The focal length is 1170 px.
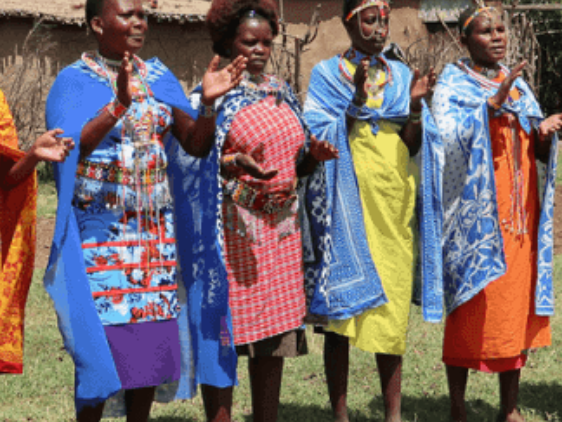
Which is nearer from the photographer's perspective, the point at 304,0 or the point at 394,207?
the point at 394,207

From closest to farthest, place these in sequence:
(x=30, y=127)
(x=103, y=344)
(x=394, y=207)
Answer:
(x=103, y=344) → (x=394, y=207) → (x=30, y=127)

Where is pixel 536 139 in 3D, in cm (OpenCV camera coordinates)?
(135, -38, 620)

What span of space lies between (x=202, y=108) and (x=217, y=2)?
0.70m

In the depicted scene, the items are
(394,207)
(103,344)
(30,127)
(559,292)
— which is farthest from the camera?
(30,127)

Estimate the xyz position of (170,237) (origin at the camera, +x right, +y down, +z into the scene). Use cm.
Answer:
(-49, 12, 525)

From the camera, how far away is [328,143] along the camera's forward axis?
5.60 m

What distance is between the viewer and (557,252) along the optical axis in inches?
476

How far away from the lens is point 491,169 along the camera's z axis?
19.8 feet

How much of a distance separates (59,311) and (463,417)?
7.92 feet

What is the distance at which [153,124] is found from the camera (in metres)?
5.17

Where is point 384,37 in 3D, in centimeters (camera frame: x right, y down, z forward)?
(52, -88, 594)

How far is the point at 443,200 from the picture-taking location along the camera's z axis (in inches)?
242

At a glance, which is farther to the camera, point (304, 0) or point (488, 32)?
point (304, 0)

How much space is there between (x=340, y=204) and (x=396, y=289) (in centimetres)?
52

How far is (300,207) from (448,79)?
108 cm

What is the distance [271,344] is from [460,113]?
1.56 m

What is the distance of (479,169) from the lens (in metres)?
6.03

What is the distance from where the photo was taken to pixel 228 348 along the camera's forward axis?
5539mm

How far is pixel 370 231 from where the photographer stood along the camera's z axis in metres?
5.89

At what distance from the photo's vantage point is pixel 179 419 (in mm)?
6621

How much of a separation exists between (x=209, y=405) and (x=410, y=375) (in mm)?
2114

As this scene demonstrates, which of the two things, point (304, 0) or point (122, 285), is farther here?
point (304, 0)
